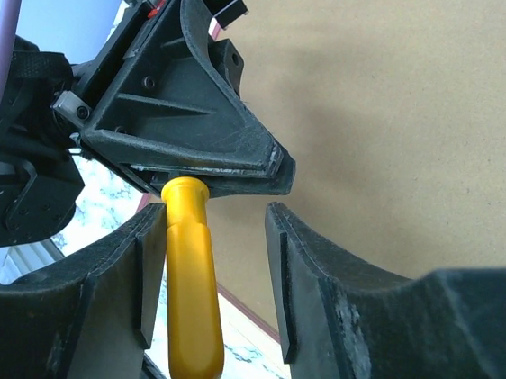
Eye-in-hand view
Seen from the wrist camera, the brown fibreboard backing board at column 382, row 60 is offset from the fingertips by 120 mm to the right.
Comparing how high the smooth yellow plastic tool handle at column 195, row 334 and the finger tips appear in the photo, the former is lower.
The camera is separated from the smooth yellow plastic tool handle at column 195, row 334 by 102 mm.
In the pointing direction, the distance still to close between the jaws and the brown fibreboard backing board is 146 mm.
